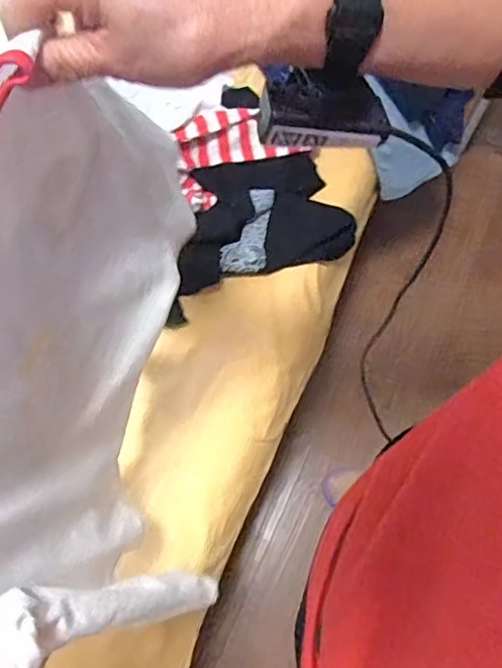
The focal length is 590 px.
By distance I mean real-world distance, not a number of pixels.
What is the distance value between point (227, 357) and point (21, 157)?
1.913ft

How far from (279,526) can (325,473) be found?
0.140m

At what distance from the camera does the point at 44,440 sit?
0.452m

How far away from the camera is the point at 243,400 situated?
853mm

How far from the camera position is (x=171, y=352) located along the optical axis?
2.750 ft

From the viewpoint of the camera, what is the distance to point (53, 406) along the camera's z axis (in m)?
0.449

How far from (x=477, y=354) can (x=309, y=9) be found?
1.180 meters

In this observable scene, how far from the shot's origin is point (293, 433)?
127.8cm

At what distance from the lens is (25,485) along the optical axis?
1.434 feet

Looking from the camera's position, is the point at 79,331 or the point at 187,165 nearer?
the point at 79,331

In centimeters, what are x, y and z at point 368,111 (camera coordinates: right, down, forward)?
(6.4, -12.1, 30.8)

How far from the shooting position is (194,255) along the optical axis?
85.2cm

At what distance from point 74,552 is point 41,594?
128mm

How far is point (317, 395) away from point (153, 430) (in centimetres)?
55.9

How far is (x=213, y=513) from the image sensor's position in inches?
31.62

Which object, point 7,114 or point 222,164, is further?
point 222,164

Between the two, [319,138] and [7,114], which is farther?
[319,138]

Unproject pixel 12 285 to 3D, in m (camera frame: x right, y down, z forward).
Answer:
(-0.134, -0.028, 0.329)

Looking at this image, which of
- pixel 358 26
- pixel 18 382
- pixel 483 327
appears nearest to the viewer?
pixel 358 26

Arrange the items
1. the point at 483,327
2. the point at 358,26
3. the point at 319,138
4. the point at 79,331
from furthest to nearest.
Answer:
the point at 483,327, the point at 79,331, the point at 319,138, the point at 358,26

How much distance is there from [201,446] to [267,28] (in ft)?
2.104

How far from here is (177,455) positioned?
80.7 centimetres

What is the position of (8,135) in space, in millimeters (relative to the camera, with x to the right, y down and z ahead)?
(-119, -97, 278)
